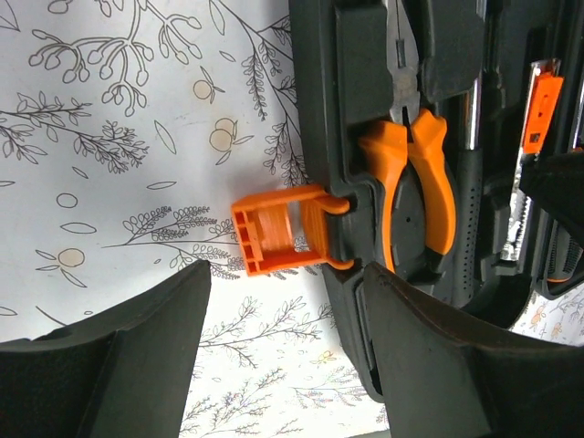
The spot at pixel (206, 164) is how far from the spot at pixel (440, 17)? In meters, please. 0.108 m.
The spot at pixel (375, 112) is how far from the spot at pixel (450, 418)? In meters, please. 0.105 m.
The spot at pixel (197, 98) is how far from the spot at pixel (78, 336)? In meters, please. 0.094 m.
